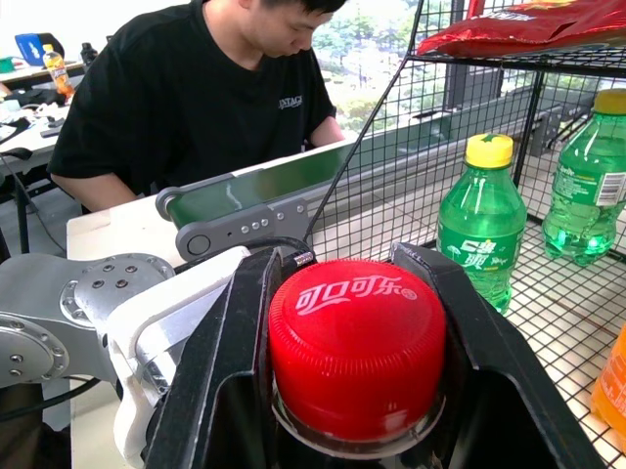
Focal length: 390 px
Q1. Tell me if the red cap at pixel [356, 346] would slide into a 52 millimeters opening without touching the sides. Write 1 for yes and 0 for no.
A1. 1

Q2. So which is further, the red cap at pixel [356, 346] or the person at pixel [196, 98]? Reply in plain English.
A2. The person, it's more distant.

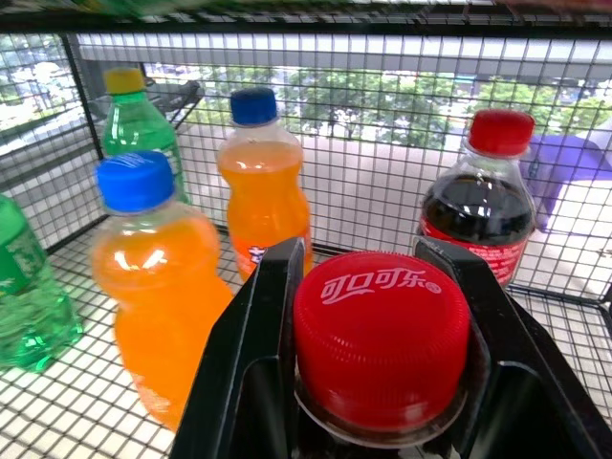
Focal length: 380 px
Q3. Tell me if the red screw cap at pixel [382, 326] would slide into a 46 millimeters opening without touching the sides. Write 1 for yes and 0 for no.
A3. 1

